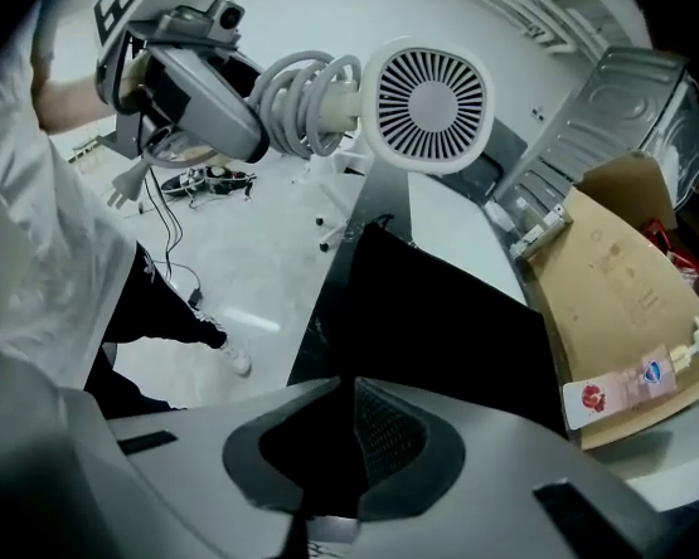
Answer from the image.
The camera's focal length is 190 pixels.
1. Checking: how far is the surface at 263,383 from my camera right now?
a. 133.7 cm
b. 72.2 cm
b
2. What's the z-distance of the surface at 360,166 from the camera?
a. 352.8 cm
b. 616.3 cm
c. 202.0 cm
c
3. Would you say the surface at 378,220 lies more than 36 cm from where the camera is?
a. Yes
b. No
b
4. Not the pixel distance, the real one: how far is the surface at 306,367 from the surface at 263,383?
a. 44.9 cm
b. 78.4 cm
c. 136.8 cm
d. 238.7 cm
b
